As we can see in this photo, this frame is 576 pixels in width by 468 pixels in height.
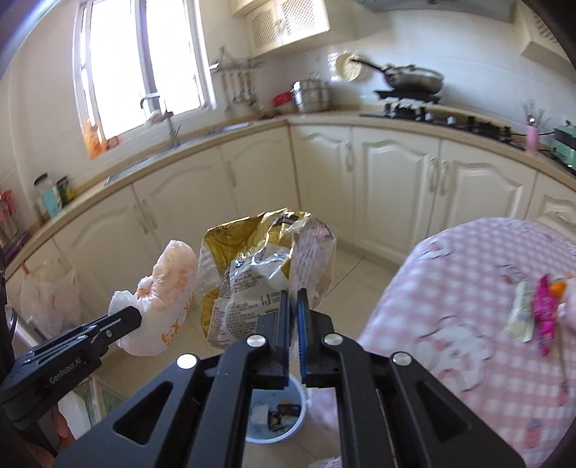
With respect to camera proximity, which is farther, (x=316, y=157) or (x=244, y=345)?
(x=316, y=157)

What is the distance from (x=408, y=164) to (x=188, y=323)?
50.22 inches

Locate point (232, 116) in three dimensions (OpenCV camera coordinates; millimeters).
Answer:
(-425, -908, 1401)

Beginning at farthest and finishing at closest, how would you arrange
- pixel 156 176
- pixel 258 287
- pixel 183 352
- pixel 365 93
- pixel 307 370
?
pixel 365 93, pixel 183 352, pixel 156 176, pixel 258 287, pixel 307 370

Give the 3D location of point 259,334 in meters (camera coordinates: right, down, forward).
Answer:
(-0.013, 0.038, 0.085)

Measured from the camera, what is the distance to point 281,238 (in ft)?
0.433

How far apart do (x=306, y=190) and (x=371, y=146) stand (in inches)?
20.71

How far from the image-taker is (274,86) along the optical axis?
1.496 metres

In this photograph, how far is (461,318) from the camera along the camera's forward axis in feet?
0.513

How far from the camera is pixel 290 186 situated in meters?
1.289

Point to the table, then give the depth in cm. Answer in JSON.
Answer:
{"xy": [468, 288], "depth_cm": 18.0}

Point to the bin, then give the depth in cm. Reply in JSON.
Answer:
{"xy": [277, 418], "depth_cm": 58.1}

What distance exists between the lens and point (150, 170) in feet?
2.335

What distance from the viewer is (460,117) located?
579mm

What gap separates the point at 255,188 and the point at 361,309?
0.798 m

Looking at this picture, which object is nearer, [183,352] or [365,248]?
[183,352]

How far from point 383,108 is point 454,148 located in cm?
78.9

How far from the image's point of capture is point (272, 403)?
627mm

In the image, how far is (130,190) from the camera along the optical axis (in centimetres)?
68.2
